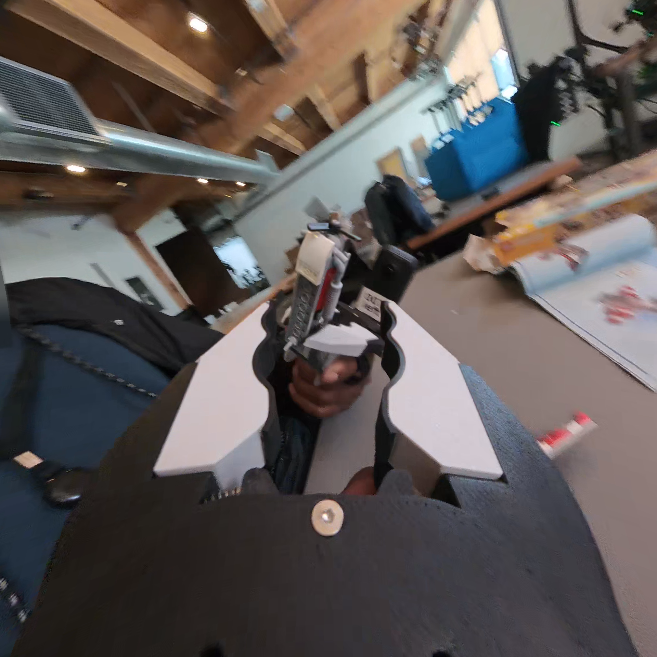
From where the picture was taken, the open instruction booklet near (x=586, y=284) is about 32 centimetres away.
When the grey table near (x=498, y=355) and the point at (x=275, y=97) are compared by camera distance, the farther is the point at (x=275, y=97).
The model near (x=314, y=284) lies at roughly 15 centimetres from the camera.
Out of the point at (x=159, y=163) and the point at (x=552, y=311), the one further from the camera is the point at (x=159, y=163).
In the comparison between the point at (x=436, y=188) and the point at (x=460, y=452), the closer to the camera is the point at (x=460, y=452).
